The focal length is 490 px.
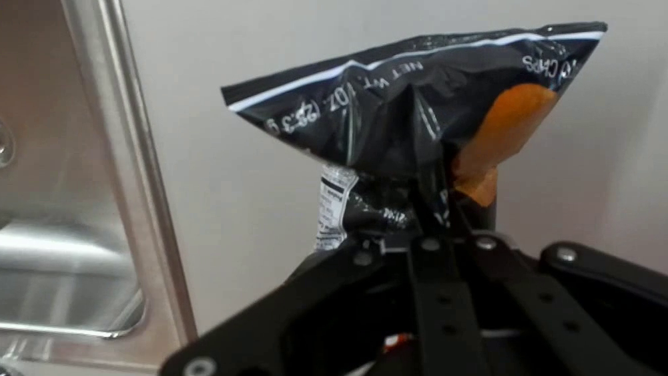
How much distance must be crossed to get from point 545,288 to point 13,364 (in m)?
0.463

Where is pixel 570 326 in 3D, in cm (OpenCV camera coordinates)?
(4.3, 2.5, 8.9)

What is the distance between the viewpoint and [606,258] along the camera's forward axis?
0.376 ft

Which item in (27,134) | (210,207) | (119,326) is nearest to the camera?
(210,207)

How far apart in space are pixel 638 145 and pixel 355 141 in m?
0.187

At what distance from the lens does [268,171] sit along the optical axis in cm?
28.8

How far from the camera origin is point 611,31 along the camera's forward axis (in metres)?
0.221

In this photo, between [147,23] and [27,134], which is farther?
[27,134]

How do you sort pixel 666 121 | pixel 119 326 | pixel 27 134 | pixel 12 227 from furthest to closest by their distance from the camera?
pixel 12 227
pixel 27 134
pixel 119 326
pixel 666 121

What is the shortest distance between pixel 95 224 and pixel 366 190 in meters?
0.375

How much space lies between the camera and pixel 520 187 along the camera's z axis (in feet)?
0.878

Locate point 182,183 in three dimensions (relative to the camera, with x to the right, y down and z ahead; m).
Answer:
(-0.093, -0.003, 0.302)

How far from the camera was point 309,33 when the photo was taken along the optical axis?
9.59 inches

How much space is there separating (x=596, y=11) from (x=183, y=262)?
283 millimetres

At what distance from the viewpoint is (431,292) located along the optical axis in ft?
0.325

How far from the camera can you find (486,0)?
22.2cm

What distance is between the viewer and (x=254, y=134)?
0.277 metres

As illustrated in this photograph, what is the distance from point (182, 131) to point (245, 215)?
2.51 inches

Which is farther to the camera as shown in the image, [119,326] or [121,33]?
[119,326]

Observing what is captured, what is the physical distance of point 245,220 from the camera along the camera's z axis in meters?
0.308

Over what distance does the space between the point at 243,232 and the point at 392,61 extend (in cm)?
20.6

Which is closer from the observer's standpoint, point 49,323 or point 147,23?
point 147,23

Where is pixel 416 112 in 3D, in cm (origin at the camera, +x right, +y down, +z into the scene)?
(2.2, -2.0, 13.1)
